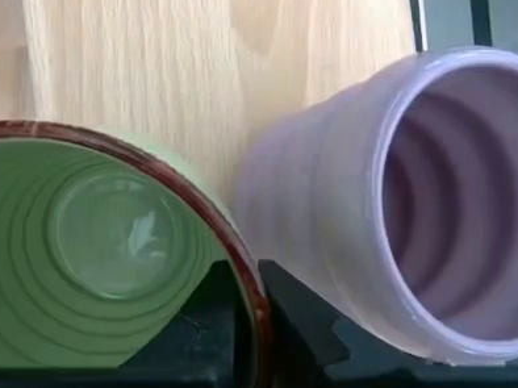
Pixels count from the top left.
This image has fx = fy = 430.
Horizontal centring requires the lilac mug at (475, 201) to move toward the left.
Moving the green mug at (28, 267) over to the lilac mug at (475, 201) requires a horizontal shift in the frame to the right.
